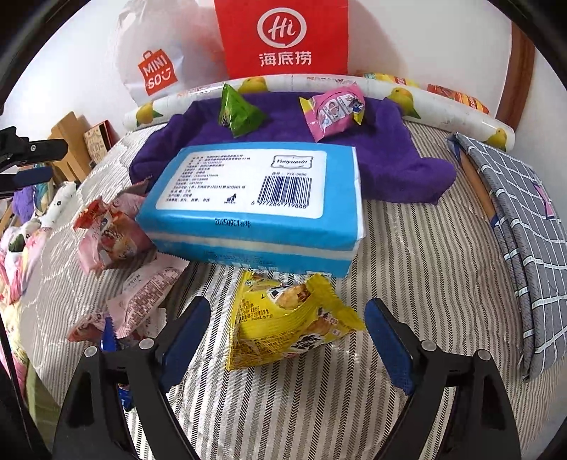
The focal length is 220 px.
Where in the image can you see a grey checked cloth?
(525, 226)

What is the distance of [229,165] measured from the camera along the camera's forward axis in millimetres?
145

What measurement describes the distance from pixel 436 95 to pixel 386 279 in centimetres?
35.8

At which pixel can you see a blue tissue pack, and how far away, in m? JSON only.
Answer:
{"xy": [255, 198], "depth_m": 0.125}

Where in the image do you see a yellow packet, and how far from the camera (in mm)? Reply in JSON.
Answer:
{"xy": [287, 318], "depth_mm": 89}

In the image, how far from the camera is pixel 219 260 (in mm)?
160

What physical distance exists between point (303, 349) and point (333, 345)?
2.8cm

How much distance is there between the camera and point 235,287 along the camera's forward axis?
0.159m

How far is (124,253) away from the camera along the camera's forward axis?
14.8cm

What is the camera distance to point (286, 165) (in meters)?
0.140

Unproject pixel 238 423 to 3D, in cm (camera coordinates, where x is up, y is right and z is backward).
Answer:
(-11.8, -3.2, -10.1)

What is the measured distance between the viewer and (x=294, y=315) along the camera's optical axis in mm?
88

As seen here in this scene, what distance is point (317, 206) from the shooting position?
119mm

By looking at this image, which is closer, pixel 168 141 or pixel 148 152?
pixel 148 152

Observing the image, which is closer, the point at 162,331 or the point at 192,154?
the point at 162,331

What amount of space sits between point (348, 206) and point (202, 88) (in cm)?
36.6

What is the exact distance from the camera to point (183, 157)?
0.531 feet

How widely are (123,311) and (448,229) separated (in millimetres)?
293

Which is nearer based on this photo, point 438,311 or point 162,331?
point 162,331

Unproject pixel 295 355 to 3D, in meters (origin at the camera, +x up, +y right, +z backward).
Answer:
(-0.075, 0.005, -0.127)
